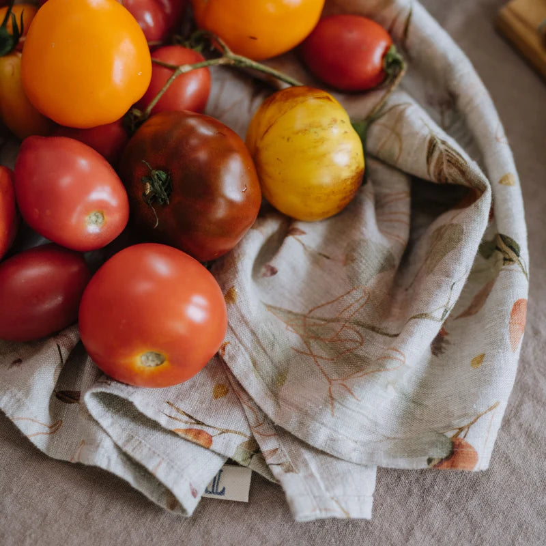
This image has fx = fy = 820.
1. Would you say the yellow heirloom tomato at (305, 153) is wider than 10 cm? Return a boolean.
False
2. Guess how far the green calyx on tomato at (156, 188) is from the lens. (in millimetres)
Somewhere near 366 mm.
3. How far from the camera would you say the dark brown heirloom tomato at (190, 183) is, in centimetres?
Depth: 36.7 cm.
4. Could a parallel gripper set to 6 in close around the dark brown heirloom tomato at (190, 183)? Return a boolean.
True
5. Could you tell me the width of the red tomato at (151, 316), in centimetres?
I'd put it at 6.2 cm.
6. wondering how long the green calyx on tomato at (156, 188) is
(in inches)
Estimated 1.2 in.
